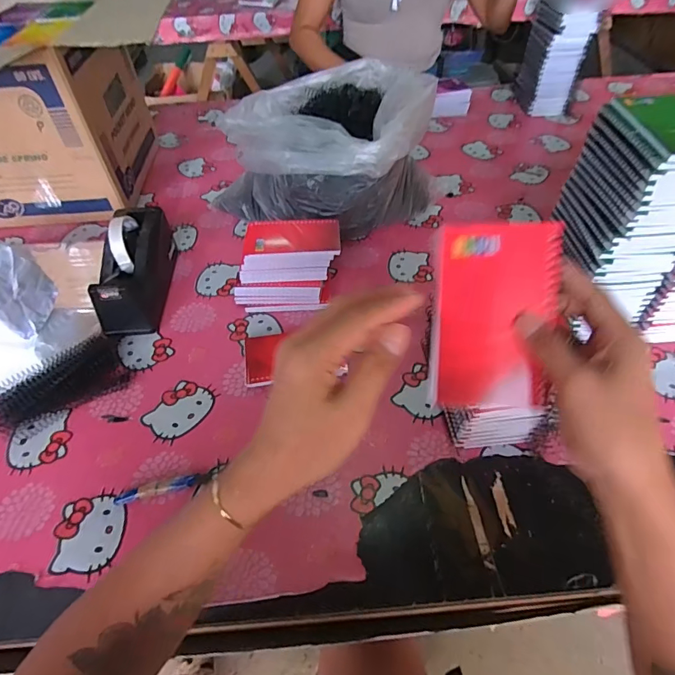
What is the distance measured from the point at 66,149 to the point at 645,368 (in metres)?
0.888

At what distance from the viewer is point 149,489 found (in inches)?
19.16

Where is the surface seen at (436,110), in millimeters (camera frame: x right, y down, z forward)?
(254, -582, 1127)

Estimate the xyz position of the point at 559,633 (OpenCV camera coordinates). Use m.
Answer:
(0.560, 0.747, 1.109)

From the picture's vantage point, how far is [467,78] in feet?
7.776

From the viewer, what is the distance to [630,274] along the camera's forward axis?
52.1cm

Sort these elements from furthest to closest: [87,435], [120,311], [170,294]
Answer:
[170,294], [120,311], [87,435]

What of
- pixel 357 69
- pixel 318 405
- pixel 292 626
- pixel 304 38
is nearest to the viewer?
pixel 318 405

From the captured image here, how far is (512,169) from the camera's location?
94.8 centimetres

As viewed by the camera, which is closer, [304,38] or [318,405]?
[318,405]

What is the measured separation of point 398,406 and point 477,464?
0.116 m

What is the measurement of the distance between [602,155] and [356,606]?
54.4cm

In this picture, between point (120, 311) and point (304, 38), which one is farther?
point (304, 38)

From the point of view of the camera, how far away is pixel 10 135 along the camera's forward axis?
0.737m

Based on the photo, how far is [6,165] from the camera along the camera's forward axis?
769 mm

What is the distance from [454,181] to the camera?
91.2cm

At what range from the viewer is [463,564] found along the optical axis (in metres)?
0.439

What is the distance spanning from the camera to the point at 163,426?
1.818ft

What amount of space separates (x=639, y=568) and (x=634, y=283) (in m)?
0.388

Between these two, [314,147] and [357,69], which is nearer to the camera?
[314,147]

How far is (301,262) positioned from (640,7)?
2456 millimetres

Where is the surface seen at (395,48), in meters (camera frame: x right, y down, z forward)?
(0.160, -0.796, 1.210)

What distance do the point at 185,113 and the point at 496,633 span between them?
1.608 metres
